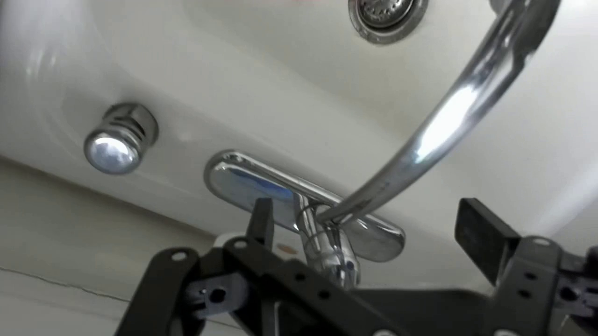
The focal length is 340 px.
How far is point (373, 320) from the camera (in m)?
0.07
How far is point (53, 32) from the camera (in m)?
0.26
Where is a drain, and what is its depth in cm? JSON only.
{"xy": [385, 19], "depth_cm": 48.1}
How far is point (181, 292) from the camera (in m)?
0.09
